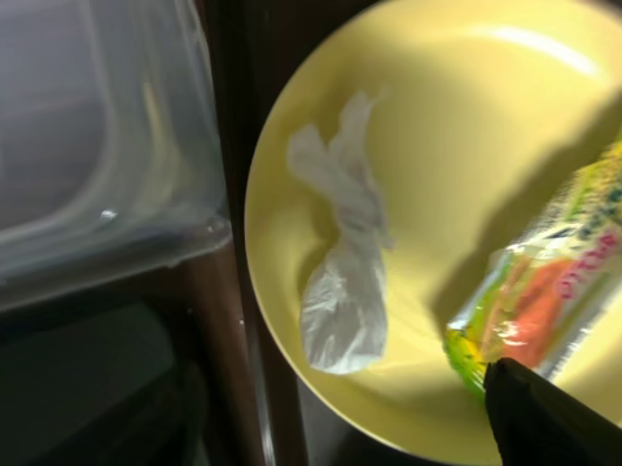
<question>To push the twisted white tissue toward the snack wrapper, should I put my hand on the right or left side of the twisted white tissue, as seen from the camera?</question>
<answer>Left</answer>
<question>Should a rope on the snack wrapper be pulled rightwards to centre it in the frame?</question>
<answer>No</answer>
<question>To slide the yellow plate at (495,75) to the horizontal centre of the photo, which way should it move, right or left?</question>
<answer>Left</answer>
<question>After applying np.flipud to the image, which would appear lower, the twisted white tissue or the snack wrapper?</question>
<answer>The snack wrapper</answer>
